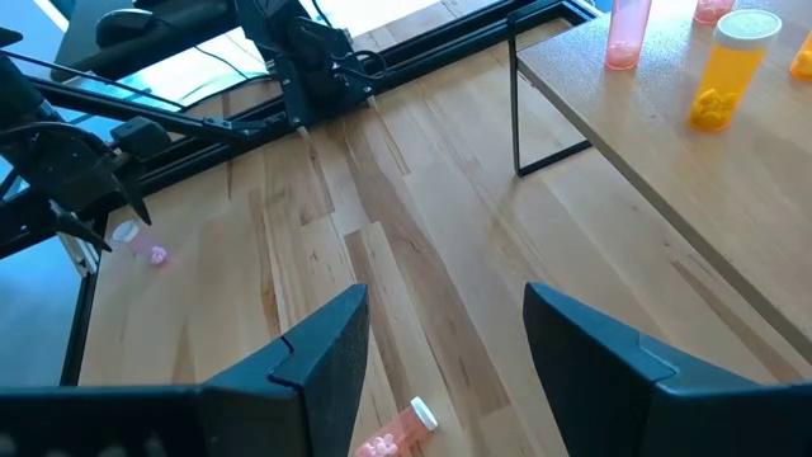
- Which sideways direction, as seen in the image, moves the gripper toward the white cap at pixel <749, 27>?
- right
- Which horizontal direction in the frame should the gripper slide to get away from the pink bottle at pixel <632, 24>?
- left
